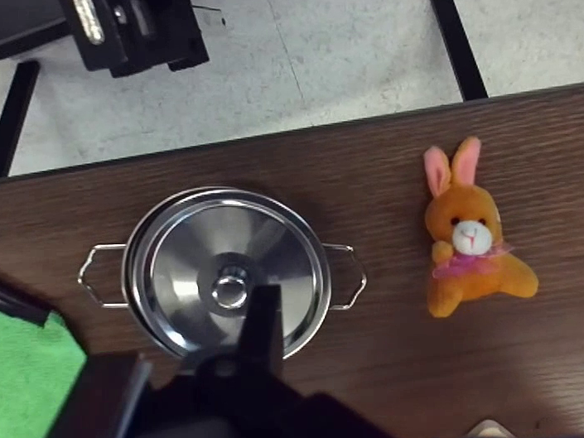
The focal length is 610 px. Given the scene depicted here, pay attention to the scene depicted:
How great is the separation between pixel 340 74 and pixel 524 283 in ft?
2.37

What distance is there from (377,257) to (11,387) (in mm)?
229

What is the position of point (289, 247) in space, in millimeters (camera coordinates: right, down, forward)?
(-1, 14, 306)

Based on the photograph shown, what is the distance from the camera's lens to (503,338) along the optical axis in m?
0.34

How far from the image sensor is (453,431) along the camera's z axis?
0.36 metres

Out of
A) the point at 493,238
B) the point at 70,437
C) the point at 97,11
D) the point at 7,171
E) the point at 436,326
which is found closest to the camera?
the point at 70,437

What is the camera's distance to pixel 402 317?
1.117 ft

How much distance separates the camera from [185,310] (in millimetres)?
315

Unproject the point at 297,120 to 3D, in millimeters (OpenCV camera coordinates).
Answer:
(11, -161, 1006)

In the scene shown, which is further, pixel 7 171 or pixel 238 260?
pixel 7 171

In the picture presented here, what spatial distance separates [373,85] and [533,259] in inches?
27.30

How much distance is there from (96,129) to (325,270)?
0.83 metres

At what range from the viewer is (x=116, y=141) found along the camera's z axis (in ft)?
3.44

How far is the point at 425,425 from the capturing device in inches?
14.22

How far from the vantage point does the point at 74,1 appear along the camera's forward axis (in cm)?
24.0

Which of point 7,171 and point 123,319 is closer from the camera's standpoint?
point 123,319

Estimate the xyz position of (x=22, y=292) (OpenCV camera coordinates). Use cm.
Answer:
(-15.1, 4.2, 35.8)

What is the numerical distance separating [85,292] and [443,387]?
21.4 centimetres

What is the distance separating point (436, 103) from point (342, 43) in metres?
0.18

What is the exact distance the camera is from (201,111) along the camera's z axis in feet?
3.34

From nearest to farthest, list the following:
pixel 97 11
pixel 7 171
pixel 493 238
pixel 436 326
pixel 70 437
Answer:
1. pixel 70 437
2. pixel 97 11
3. pixel 493 238
4. pixel 436 326
5. pixel 7 171

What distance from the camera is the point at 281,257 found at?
1.011 feet

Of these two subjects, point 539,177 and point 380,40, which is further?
point 380,40
